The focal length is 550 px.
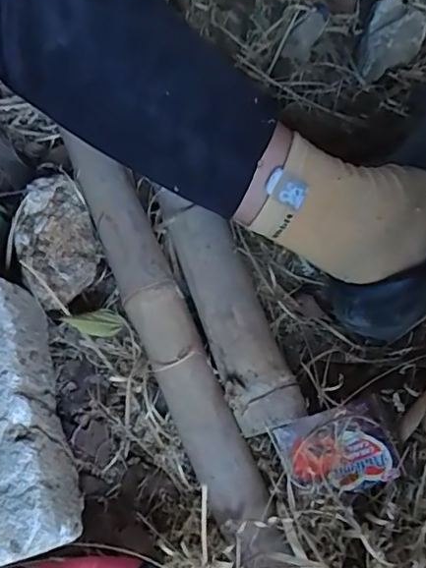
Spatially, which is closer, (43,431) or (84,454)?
(43,431)

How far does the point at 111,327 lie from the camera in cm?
48.4

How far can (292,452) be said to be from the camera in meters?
0.423

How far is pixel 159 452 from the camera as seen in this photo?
452 mm

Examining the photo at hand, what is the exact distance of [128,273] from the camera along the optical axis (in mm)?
467

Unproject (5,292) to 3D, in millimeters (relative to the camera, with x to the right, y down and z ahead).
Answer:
(-152, 6, 408)

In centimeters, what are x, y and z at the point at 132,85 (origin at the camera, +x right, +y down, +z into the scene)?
(-5.6, -13.8, 38.9)

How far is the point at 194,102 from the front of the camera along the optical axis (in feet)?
1.290

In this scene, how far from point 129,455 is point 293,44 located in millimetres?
434

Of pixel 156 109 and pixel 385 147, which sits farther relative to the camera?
pixel 385 147

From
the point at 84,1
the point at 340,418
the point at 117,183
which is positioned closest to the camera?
the point at 84,1

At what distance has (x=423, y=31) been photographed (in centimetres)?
58.6

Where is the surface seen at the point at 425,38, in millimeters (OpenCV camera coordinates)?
(229, -264, 594)

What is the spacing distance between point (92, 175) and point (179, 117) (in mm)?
130

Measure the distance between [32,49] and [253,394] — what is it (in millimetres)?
295

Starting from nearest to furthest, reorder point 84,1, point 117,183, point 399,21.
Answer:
point 84,1 → point 117,183 → point 399,21

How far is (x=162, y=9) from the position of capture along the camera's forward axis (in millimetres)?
412

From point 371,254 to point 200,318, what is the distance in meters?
0.148

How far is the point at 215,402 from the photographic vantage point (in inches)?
17.26

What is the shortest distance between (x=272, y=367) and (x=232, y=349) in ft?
0.111

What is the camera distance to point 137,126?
41.1cm

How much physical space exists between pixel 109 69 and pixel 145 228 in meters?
0.140

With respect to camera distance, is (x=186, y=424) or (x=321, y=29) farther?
(x=321, y=29)
